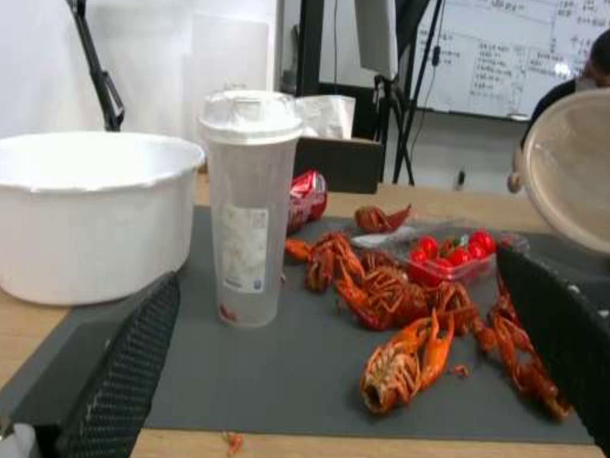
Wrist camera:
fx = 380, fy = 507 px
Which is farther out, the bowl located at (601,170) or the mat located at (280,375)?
the bowl
